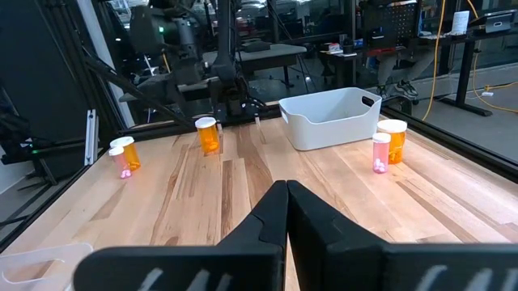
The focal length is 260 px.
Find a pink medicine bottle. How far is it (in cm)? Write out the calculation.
Position in the image: (380, 137)
Edge pixels: (381, 132), (381, 173)
Apparent size = 173 - 132 = 41 px
Physical size ≈ 6.7 cm
Distance from the camera = focal length * physical size / apparent size = 260 * 6.7 / 41 = 42.5 cm
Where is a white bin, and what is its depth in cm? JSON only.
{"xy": [335, 124], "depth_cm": 51.0}
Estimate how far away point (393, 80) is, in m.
3.269
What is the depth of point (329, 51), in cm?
259.3
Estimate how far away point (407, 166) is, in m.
0.432
